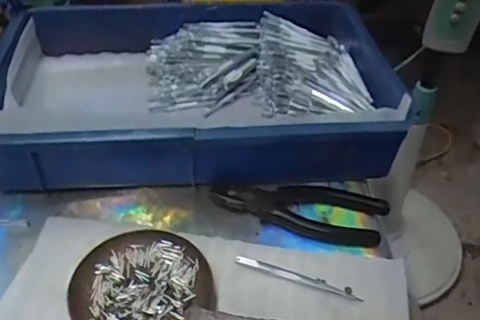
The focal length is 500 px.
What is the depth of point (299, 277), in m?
0.427
